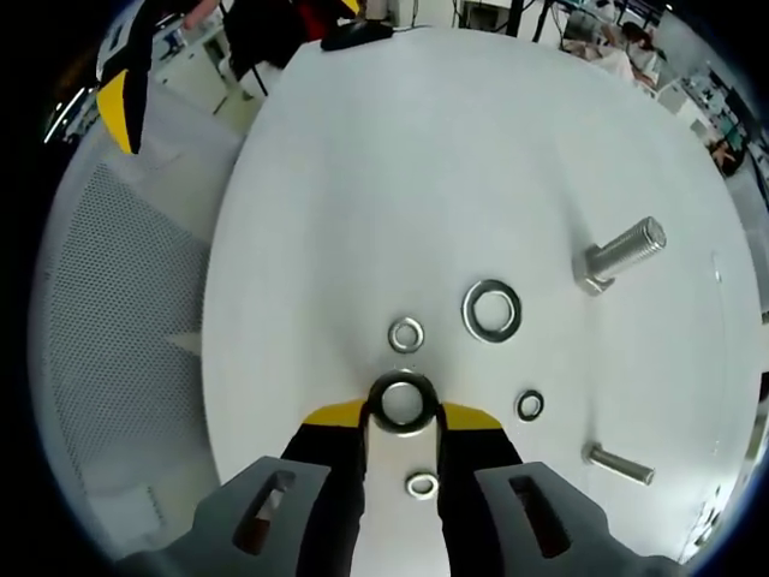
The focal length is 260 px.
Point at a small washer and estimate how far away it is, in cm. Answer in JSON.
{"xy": [404, 323], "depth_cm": 13.1}
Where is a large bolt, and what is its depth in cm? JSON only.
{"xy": [596, 267], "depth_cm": 11.4}
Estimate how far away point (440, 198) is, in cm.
14.9
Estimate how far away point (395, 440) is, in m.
0.117
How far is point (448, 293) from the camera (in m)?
0.134
